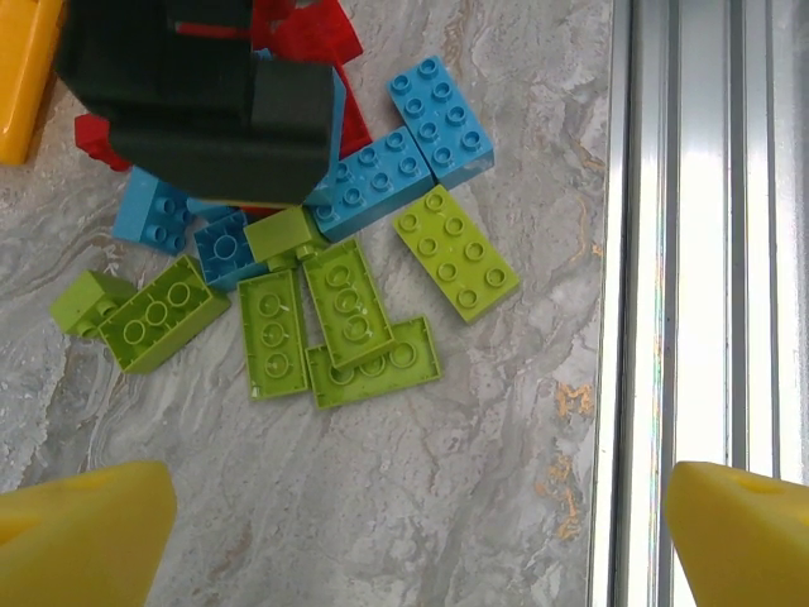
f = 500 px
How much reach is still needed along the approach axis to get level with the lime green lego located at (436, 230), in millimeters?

165 mm

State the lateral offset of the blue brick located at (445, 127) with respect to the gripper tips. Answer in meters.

0.014 m to the right

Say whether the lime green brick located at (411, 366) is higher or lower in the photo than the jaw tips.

higher

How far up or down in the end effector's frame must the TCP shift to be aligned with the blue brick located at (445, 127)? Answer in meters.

0.044 m up

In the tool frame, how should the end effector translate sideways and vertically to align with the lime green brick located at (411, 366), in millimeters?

3 mm to the left, then 61 mm down

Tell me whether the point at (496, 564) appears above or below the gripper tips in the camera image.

below

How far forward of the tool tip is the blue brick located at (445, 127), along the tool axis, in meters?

0.197 m

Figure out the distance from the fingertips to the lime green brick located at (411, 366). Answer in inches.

6.0 in

